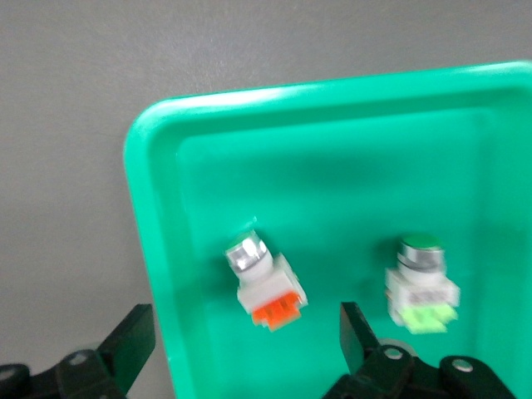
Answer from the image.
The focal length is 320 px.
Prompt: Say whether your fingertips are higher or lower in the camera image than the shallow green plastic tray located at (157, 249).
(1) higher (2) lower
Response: 2

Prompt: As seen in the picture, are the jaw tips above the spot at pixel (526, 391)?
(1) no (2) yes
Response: 2

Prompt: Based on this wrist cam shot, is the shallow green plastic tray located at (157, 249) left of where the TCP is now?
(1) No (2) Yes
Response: 2

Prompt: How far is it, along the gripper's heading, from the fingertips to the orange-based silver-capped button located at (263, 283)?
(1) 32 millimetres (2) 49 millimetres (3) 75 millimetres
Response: 2

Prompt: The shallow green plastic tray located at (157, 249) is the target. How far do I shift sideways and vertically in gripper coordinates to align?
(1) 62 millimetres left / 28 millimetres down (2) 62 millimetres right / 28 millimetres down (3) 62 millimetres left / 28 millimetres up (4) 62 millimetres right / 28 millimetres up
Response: 3

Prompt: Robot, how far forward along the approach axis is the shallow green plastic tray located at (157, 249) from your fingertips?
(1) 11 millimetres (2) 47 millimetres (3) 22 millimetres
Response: 2

